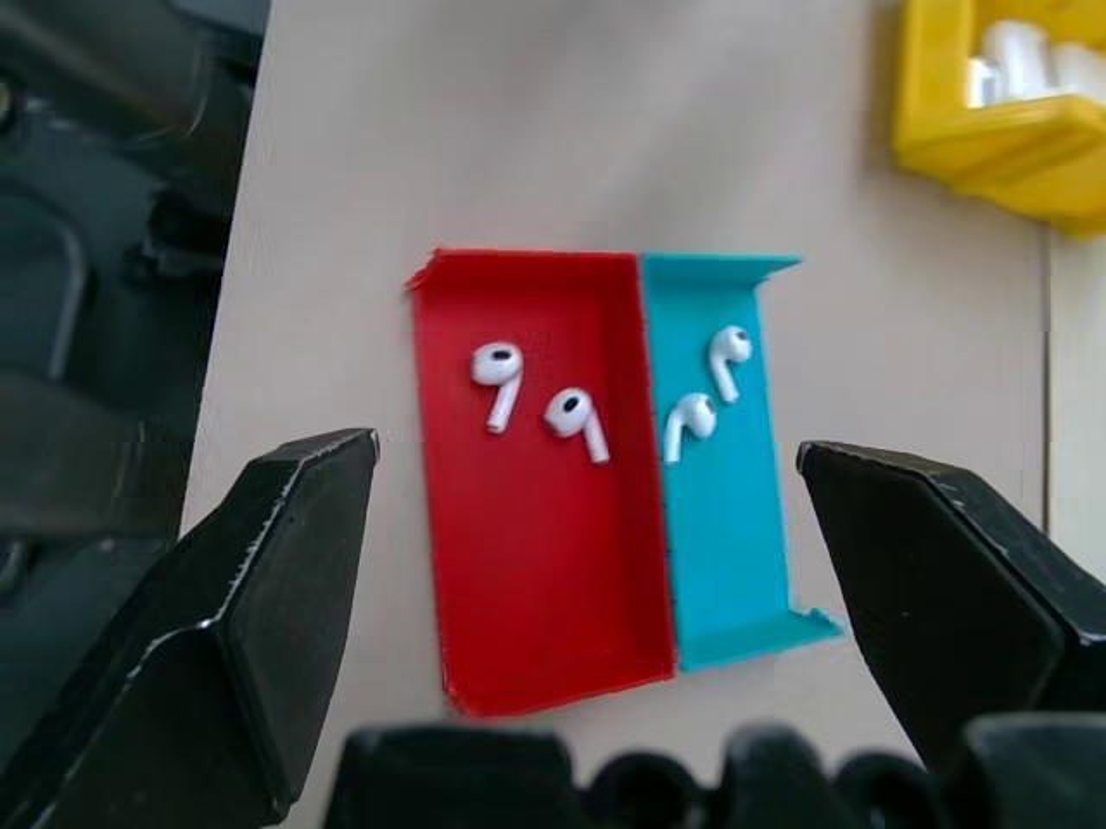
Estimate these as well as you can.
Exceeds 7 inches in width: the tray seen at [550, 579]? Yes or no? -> No.
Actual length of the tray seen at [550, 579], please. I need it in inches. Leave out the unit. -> 5.8
